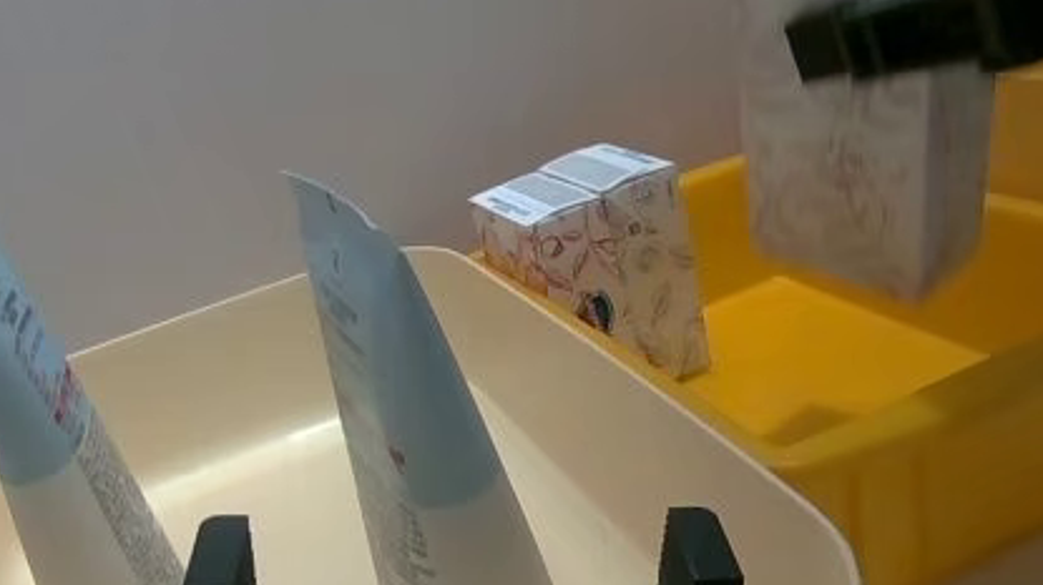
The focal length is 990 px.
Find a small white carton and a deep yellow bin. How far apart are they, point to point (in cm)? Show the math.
Small white carton: pixel (637, 184), depth ≈ 40.4 cm
Deep yellow bin: pixel (948, 423), depth ≈ 26.6 cm
Gap in the image plane ≈ 10.4 cm
Depth gap = 40.4 - 26.6 = 13.8 cm
Total distance = √(gap in the image plane² + depth gap²) = √(10.4² + 13.8²) = 17.3 cm
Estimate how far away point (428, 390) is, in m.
0.202
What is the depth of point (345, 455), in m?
0.471
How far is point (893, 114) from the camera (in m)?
0.257
